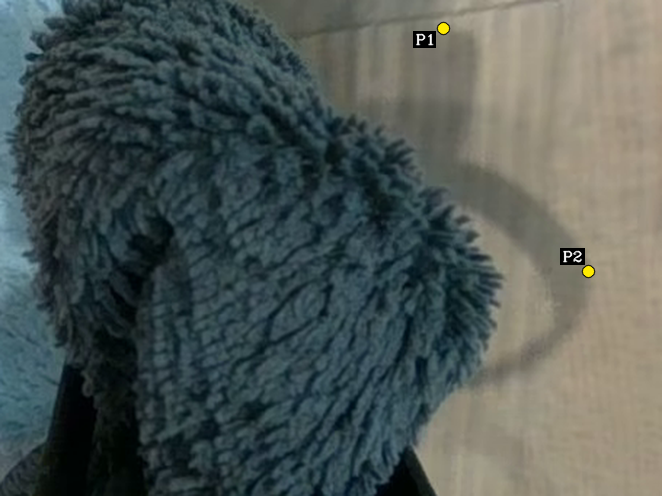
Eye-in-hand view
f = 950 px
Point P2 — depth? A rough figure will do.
Somewhere near 23 centimetres.
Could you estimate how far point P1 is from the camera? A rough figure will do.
20 centimetres.
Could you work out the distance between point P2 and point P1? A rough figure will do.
Best guess: 7 centimetres.
